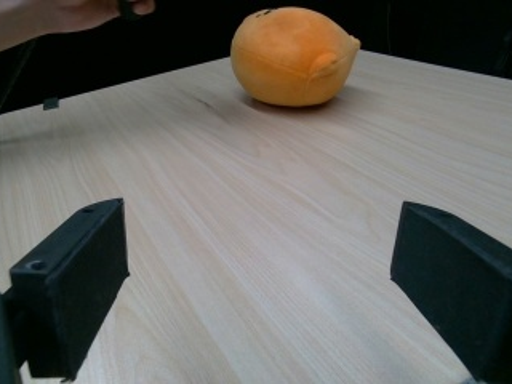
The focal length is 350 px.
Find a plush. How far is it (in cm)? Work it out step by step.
Position in the image: (290, 55)
Endpoints: (236, 35), (347, 80)
Span in pixels = √((347 − 236)² + (80 − 35)²) = 120 px
Actual span ≈ 13.3 cm
Distance from the camera = focal length × actual span / span in pixels = 350 × 13.3 / 120 = 38.8 cm
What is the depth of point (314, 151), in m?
0.335
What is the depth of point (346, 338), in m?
0.176
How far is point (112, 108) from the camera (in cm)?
47.9
